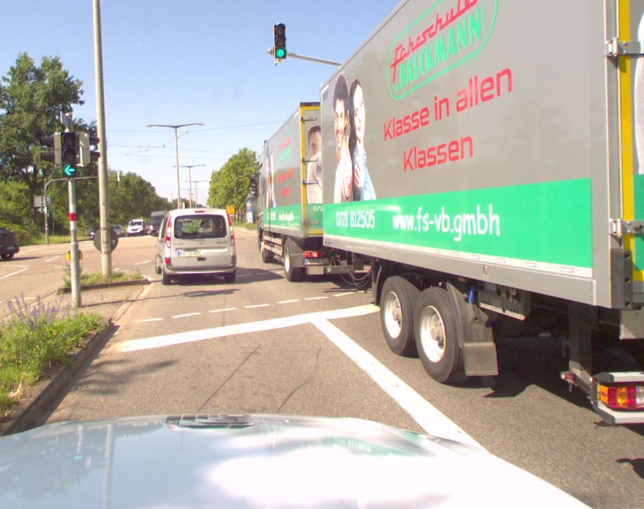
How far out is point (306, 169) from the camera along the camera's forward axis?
1024 centimetres

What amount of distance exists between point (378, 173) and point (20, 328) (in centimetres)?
433

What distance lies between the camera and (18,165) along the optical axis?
173 ft

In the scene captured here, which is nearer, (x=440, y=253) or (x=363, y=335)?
(x=440, y=253)

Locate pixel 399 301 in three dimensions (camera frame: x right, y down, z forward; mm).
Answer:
(782, 497, 6223)

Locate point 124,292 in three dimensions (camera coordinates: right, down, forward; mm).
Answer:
(-4187, 830, 10570)

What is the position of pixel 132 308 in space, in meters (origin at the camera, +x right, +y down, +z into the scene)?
(-3.34, 0.95, 8.80)

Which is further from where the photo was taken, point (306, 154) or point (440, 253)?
point (306, 154)

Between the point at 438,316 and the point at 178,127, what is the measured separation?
44835 millimetres

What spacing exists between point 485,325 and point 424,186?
4.17 ft

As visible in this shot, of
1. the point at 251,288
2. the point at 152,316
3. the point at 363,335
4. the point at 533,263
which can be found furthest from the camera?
the point at 251,288

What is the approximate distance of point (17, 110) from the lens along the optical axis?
50704mm

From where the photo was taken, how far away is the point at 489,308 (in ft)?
15.0

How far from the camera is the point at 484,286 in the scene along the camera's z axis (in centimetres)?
473

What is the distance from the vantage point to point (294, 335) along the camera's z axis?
6.97 metres

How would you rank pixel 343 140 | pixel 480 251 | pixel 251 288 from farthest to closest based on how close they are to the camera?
pixel 251 288, pixel 343 140, pixel 480 251

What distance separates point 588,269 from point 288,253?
9.86 meters

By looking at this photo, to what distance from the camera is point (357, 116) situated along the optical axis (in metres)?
6.81

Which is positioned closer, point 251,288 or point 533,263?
point 533,263

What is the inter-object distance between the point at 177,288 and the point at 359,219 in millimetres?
5823

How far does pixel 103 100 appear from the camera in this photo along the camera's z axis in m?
11.4

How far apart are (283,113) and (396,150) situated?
5.01 metres

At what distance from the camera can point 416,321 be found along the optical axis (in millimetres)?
5636
